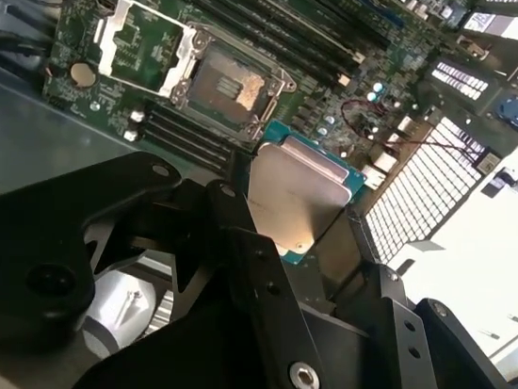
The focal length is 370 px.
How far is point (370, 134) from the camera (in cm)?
34.4
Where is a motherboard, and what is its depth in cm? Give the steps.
Position in the image: (181, 69)
Edges: (46, 79), (420, 79)
Apparent size = 420 − 46 = 374 px
True size ≈ 32.9 cm
Depth = focal length × true size ÷ apparent size = 370 × 32.9 ÷ 374 = 32.5 cm
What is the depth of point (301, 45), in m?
0.307
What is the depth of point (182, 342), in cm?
6.8
